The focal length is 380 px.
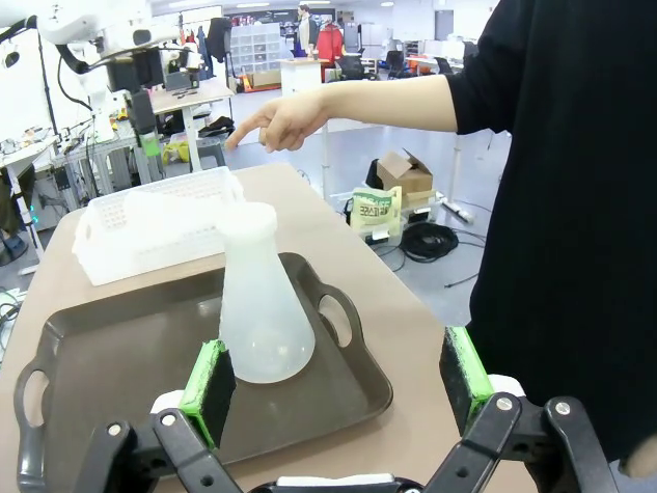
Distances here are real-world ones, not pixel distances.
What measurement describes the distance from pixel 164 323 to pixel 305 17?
6188mm

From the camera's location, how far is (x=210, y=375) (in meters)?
0.106

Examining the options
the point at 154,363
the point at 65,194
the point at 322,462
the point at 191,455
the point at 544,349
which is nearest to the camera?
the point at 191,455

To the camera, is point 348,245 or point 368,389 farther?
point 348,245

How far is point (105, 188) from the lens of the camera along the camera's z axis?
218.6cm

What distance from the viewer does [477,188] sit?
113.70 inches

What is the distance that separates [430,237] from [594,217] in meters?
1.954

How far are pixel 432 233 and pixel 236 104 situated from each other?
4.395m

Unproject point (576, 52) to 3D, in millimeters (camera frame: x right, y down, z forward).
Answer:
(208, -165, 237)

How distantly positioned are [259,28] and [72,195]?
4.660m

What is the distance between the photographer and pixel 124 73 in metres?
0.449

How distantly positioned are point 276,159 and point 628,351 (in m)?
3.691

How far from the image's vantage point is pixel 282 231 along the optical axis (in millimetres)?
636

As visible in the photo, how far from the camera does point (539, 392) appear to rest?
1.113 ft

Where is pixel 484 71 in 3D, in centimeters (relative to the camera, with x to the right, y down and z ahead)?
(18.1, -20.6, 38.1)

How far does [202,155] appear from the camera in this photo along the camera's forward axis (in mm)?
2861

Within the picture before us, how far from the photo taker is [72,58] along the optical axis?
0.413 metres

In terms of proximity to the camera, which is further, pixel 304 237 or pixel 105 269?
pixel 304 237

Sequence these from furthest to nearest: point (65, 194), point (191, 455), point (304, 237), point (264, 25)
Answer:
point (264, 25) → point (65, 194) → point (304, 237) → point (191, 455)

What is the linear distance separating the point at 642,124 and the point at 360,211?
5.924 ft

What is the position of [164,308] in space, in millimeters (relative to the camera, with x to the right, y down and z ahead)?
(-218, 82, 464)

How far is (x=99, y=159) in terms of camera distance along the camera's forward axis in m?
2.054

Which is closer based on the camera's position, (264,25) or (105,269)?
(105,269)
